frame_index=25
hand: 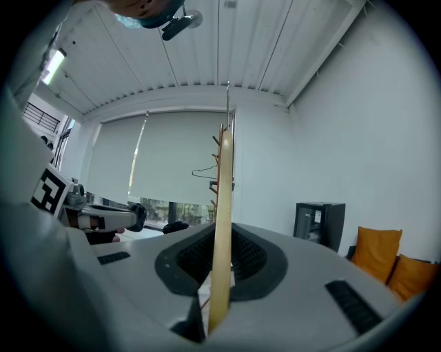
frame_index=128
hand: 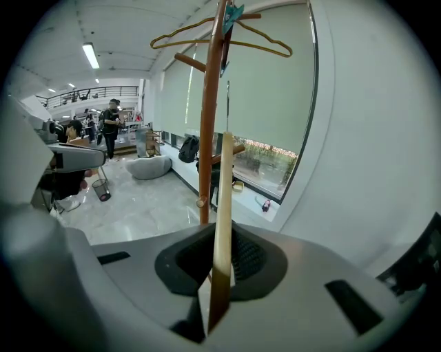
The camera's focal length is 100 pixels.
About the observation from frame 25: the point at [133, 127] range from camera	1.72 meters
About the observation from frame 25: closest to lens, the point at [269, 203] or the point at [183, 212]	the point at [269, 203]
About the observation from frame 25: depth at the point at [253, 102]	1.61 meters
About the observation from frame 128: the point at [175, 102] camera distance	1.84 meters
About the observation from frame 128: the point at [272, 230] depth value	0.76 meters
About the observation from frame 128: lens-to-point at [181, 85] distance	1.59 meters
